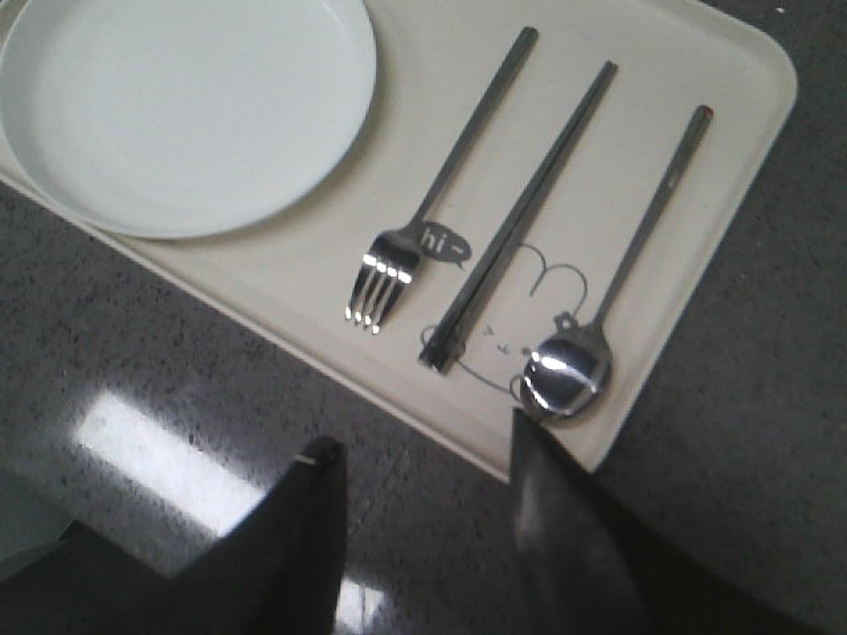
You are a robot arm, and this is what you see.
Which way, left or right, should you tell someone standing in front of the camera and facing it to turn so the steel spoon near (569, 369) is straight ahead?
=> left
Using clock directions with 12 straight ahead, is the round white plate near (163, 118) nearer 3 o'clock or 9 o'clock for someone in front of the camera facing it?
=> 3 o'clock
